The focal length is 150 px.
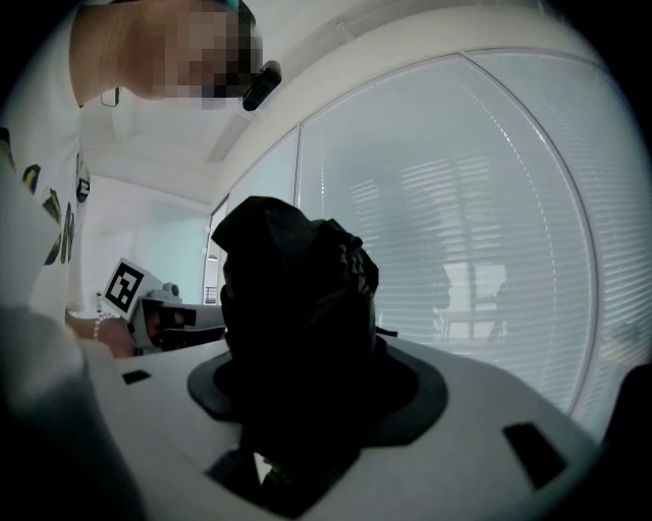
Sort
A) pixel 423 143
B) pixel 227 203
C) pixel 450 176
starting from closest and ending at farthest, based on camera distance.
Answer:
1. pixel 450 176
2. pixel 423 143
3. pixel 227 203

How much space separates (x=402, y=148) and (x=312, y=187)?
0.452m

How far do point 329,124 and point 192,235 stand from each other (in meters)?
2.463

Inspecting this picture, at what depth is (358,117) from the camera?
615 mm

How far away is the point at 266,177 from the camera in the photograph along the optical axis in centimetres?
106.7

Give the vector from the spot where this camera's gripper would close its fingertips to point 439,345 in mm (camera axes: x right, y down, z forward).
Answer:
(331, 193, 240)

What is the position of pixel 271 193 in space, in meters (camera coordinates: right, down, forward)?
(-0.371, -0.448, 0.972)

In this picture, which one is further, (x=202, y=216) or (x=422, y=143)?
(x=202, y=216)

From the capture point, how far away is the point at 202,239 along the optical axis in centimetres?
203.1

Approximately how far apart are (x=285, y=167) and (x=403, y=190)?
0.801m

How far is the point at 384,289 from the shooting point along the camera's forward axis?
472 mm

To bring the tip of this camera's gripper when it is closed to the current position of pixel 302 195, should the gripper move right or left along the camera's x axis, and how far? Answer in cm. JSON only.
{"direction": "left", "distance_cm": 12.0}

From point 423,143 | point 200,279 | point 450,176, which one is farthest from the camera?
point 200,279

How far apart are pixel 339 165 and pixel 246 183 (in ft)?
3.655

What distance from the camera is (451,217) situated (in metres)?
0.368

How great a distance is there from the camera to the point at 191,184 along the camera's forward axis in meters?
2.036

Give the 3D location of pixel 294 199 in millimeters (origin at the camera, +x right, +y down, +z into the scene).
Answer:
(-171, -328, 807)

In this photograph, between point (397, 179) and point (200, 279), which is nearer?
point (397, 179)

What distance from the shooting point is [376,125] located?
0.548m

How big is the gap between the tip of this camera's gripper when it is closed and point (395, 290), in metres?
0.412

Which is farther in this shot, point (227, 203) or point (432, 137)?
point (227, 203)

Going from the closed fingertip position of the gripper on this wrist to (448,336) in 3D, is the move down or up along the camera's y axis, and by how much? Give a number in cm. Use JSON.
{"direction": "down", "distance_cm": 16.2}

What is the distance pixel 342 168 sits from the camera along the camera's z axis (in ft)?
2.078

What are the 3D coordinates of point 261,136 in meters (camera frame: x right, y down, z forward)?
(-0.686, -1.304, 1.311)

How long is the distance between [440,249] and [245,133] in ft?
9.041

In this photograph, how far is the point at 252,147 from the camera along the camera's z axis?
1418mm

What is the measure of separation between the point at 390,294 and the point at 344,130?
31.87 inches
